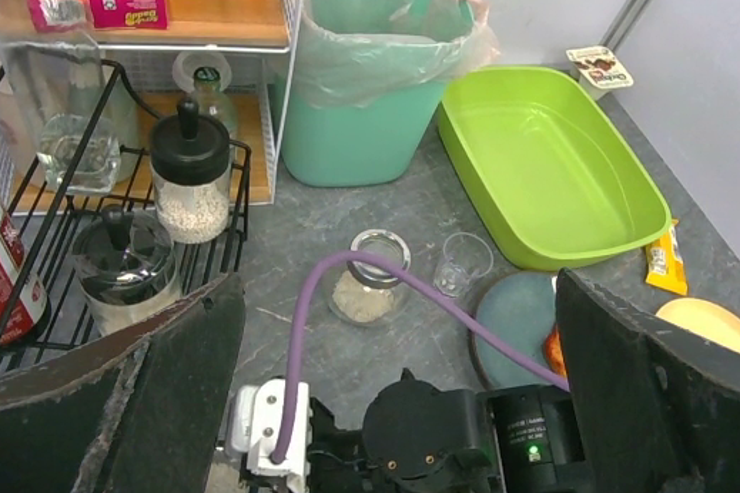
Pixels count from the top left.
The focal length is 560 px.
(1) I need to know whether the black-lidded jar at pixel x=190, y=141 is narrow enough for fingers that open to 0.08m. Is it?
A) Yes
B) No
Solution: A) Yes
(2) Determine if the black-lidded jar at pixel x=190, y=141 sits right or left of the lime-green tub at pixel x=558, y=187 in the picture.
A) right
B) left
Solution: B) left
(3) To end up at the lime-green tub at pixel x=558, y=187, does the black-lidded jar at pixel x=190, y=141 have to move farther from the camera or closer to it?
A) closer
B) farther
Solution: B) farther
